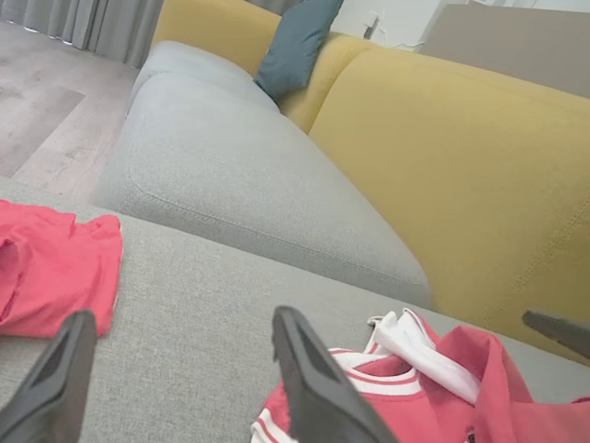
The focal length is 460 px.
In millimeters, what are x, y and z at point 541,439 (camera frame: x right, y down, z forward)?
(154, 138, 309)

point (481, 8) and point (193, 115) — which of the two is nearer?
point (193, 115)

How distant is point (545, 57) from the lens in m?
1.34

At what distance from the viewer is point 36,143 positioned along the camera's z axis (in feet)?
4.60

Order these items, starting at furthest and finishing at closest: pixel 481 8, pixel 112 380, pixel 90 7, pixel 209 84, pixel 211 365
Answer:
pixel 90 7 > pixel 481 8 > pixel 209 84 > pixel 211 365 > pixel 112 380

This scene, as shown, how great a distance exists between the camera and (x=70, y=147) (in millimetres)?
1498

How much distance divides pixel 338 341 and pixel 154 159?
0.45 meters

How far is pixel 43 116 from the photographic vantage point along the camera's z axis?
5.412 feet

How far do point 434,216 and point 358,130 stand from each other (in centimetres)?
50.1

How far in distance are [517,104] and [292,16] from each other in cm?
141.3

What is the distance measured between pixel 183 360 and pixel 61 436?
0.21m

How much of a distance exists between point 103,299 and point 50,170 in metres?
1.19

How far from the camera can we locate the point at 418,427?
296 mm

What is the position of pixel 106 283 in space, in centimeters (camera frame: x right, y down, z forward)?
(-12.7, 4.1, 29.0)

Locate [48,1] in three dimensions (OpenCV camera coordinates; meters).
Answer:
(-1.741, -1.602, 3.128)

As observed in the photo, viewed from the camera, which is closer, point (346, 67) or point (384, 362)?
point (384, 362)

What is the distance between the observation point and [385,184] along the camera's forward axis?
3.729 feet

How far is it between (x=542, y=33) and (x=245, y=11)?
1.75 meters

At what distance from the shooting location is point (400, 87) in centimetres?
126.0

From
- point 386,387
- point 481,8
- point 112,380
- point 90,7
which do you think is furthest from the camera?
point 90,7

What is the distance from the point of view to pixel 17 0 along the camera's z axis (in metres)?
3.07

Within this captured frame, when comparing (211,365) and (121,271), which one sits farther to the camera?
(121,271)

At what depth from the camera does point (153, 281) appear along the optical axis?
336 millimetres
